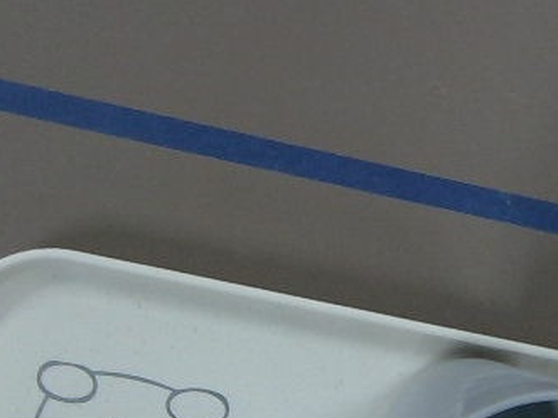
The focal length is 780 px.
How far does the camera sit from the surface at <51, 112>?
Around 0.252 m

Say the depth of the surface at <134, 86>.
Around 0.252 m

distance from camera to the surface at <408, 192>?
Around 0.252 m

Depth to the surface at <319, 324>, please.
Around 0.247 m

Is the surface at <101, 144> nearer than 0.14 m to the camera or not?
No

